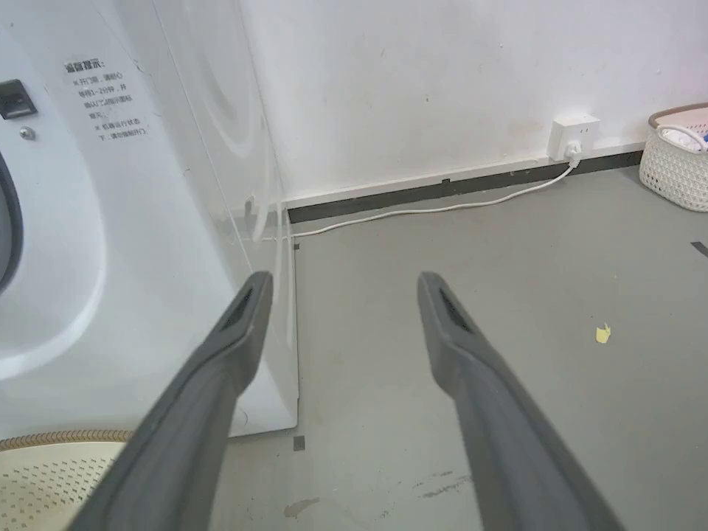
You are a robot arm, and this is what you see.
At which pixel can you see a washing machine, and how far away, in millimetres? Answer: (88,222), 271 mm
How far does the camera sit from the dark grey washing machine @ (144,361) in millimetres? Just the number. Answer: dark grey washing machine not visible
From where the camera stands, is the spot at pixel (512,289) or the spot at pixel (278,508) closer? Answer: spot at pixel (278,508)
